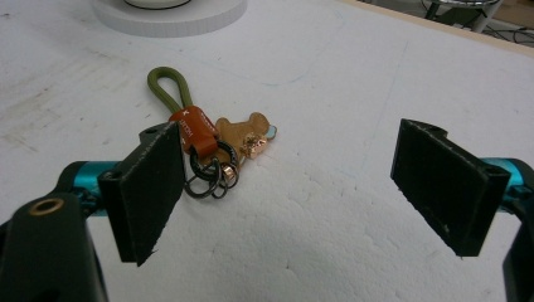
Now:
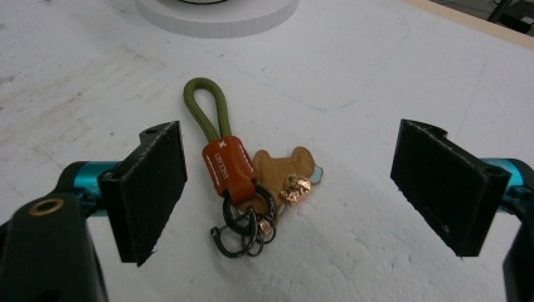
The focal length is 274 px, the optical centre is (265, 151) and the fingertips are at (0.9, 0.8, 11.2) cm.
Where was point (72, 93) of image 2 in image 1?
[39, 89]
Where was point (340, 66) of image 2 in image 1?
[287, 51]
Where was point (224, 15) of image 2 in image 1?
[180, 16]
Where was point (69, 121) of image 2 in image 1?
[38, 112]
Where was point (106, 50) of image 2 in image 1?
[69, 53]
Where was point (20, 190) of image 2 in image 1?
out of view
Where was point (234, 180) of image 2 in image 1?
[199, 138]
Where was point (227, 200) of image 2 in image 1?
[193, 156]
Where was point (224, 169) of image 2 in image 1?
[189, 129]
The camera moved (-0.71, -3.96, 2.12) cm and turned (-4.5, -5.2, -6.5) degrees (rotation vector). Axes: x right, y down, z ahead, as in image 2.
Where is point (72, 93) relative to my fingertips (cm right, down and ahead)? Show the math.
In image 1: (39, 89)
Lens distortion: small
Without the rotation = (39, 89) rotated by (4.5, 5.2, 6.5) degrees = (82, 48)
Disparity in y = 48 - 93 = -45 px
Pixels from centre = 48 - 151 = -103 px
Depth = (focal length * move down - pixels from centre * move ahead) / disparity = (274 * (-3.96) - (-103) * 2.12) / (-45) = (-1085.04 - (-218.36)) / (-45) = -866.68 / (-45) = 19.3 cm
Right of the camera ≈ -13.7 cm
Down from the camera ≈ -4.2 cm
Offset = (right, down, depth) - fingertips = (-13.7, -4.2, 19.3) - (0.9, 0.8, 11.2) = (-14.6, -5.0, 8.1) cm
Would the fingertips close on that exact spot? no
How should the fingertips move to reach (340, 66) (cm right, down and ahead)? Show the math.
In image 1: (287, 51)
Lens distortion: small
Without the rotation = (287, 51) rotated by (4.5, 5.2, 6.5) degrees = (326, 29)
Disparity in y = 29 - 66 = -37 px
Pixels from centre = 29 - 151 = -122 px
Depth = (focal length * move down - pixels from centre * move ahead) / disparity = (274 * (-3.96) - (-122) * 2.12) / (-37) = (-1085.04 - (-258.64)) / (-37) = -826.4 / (-37) = 22.3 cm
Right of the camera = (x - centre x) * depth / focal length = (340 - 265) * 22.3 / 274 = 6.1 cm
Down from the camera = (y - centre y) * depth / focal length = (66 - 151) * 22.3 / 274 = -6.9 cm
Offset = (right, down, depth) - fingertips = (6.1, -6.9, 22.3) - (0.9, 0.8, 11.2) = (5.2, -7.7, 11.1) cm
Would the fingertips close on that exact spot? no
